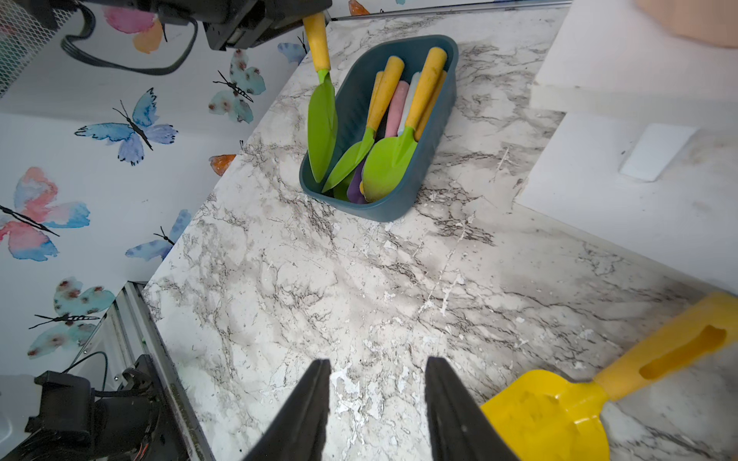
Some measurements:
1. How far does the storage box near <383, 211> sit from the gripper fingertips? I need it in inches. Tell me briefly.
Something like 8.2 inches.
2. For pointing straight at the yellow scoop near <551, 415>, is the needed shift up or down in the camera frame? Answer in a sentence.
It's down.
3. How far forward is the yellow scoop near <551, 415>, measured from the fingertips along where the gripper points? I need it in inches. Tell me briefly.
2.4 inches or so.
4. Where does the yellow scoop near <551, 415> sit, left or right, with respect to the gripper? Answer in a sentence.
I'm going with right.
